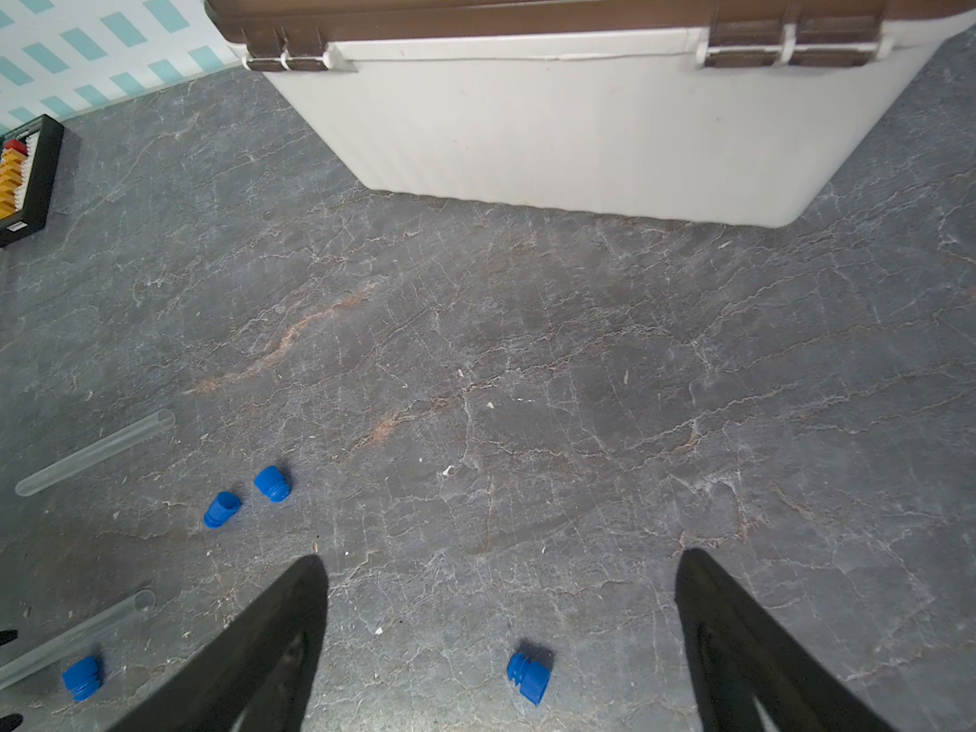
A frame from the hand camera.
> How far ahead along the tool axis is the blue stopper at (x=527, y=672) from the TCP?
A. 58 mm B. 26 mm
A.
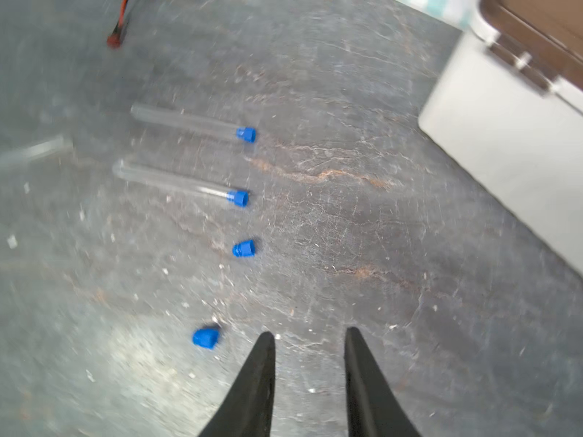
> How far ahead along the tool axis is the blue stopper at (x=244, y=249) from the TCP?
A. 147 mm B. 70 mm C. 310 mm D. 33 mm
A.
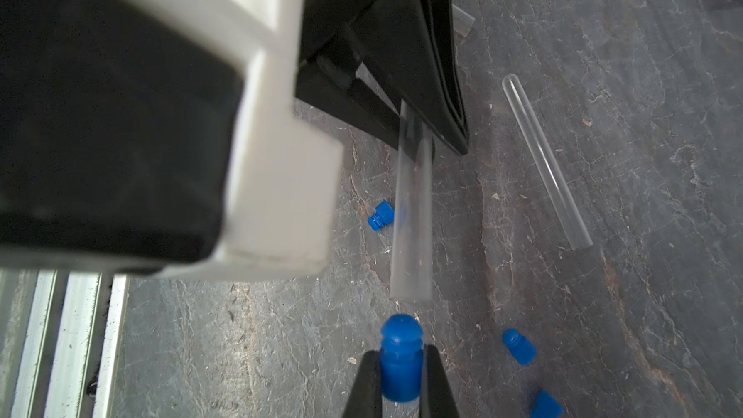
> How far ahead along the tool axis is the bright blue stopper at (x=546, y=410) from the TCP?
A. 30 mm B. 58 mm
B.
